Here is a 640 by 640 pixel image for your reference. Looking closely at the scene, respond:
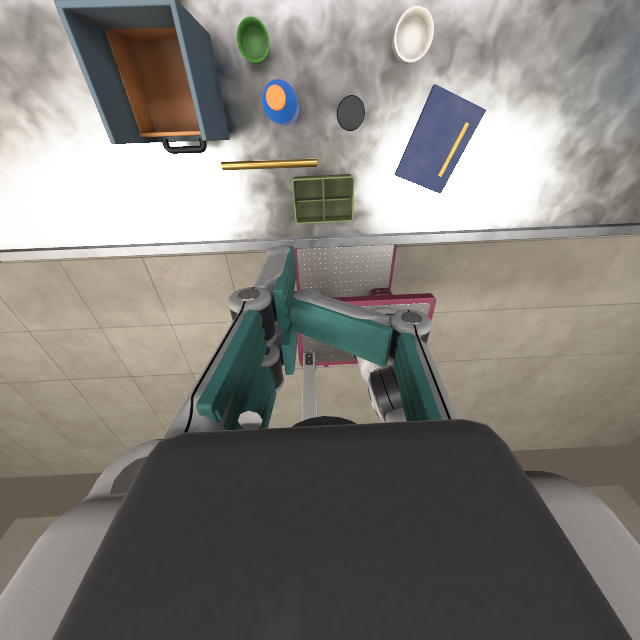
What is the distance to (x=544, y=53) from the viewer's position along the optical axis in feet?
1.578

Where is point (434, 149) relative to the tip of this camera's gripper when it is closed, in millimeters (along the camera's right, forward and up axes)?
(242, 421, 348)

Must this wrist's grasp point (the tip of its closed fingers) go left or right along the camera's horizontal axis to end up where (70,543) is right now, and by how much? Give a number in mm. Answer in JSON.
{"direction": "left", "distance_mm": 30}

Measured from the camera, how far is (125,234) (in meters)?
0.636

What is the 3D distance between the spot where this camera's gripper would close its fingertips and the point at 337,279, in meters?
1.344

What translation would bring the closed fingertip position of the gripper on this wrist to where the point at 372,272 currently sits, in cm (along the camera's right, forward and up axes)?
(28.9, 130.7, 24.9)

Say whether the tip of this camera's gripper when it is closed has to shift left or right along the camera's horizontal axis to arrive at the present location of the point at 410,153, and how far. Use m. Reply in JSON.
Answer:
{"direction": "right", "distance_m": 0.193}

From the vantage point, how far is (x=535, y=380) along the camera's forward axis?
2.366 metres

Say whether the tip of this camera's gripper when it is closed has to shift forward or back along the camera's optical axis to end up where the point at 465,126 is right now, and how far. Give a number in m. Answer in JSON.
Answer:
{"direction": "forward", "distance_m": 0.399}

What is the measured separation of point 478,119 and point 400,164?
163 mm

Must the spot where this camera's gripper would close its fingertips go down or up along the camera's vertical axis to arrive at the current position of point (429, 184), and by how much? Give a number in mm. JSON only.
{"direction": "up", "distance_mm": 294}

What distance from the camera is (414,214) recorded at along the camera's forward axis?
0.635 meters

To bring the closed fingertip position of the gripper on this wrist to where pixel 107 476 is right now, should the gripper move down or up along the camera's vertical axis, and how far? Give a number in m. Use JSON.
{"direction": "down", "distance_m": 0.036}

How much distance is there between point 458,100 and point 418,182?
0.489ft

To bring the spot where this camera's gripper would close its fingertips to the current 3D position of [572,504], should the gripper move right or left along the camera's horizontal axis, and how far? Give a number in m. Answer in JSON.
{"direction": "right", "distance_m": 0.036}

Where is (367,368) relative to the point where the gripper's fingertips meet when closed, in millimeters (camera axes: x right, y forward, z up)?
(106, 447, -117)

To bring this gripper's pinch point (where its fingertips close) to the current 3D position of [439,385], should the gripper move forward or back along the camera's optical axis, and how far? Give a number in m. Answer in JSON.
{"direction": "back", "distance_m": 0.055}

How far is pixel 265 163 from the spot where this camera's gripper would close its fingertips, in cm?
53.6

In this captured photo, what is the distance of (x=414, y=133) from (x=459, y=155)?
11.2cm

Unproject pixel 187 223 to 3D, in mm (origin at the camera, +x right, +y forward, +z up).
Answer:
(-315, 627, 230)
